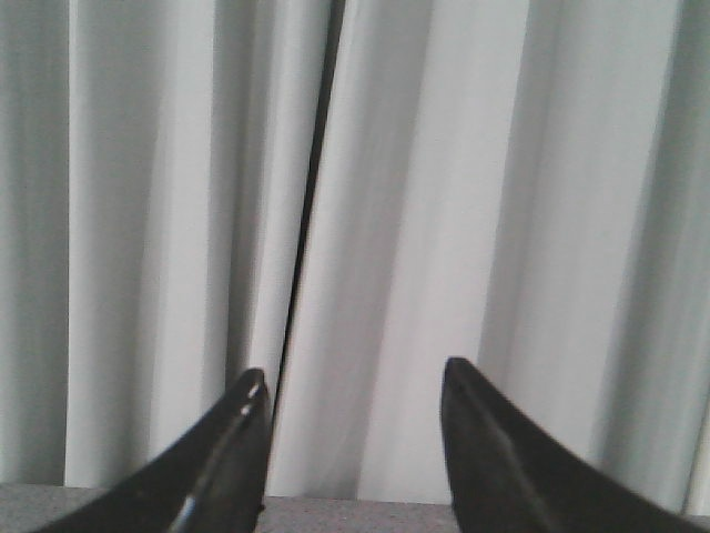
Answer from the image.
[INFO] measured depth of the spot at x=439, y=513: 66 centimetres
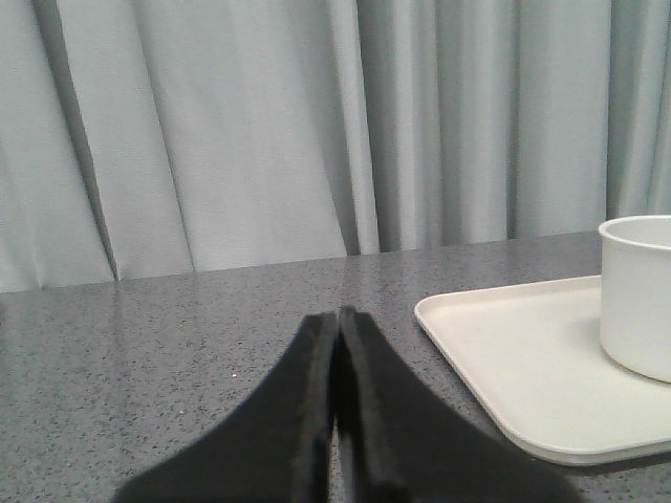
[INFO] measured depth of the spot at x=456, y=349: 38 centimetres
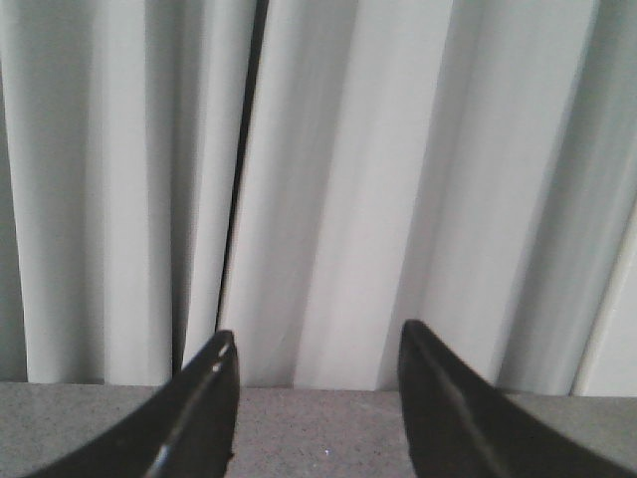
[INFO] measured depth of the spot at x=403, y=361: 11 centimetres
